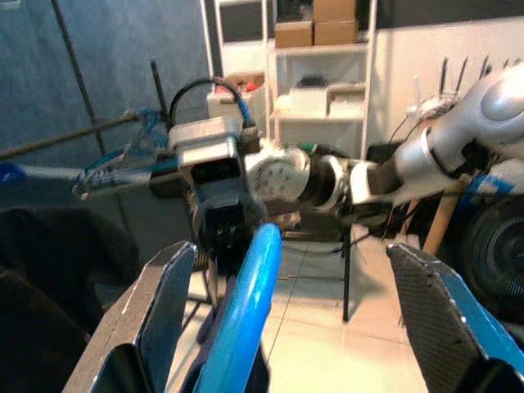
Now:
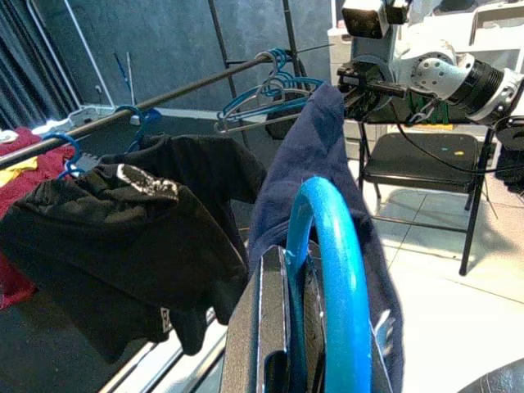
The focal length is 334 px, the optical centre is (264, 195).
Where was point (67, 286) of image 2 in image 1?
out of view
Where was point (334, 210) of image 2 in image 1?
moved
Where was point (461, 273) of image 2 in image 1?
[344, 320]
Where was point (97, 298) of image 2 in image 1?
out of view
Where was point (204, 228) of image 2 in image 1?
[43, 321]
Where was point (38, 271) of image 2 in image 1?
out of view
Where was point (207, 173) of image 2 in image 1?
[53, 251]
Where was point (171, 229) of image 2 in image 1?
out of view
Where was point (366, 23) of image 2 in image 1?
moved
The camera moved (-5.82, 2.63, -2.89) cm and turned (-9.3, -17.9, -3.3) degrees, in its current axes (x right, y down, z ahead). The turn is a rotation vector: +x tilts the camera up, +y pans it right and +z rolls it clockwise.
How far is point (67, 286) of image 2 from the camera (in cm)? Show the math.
Match in image 1: out of view, so can't triangulate
Estimated depth ≈ 61.0 cm
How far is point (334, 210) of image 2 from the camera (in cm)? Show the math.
Match in image 1: it moved, so can't triangulate
Estimated depth ≈ 6.6 cm
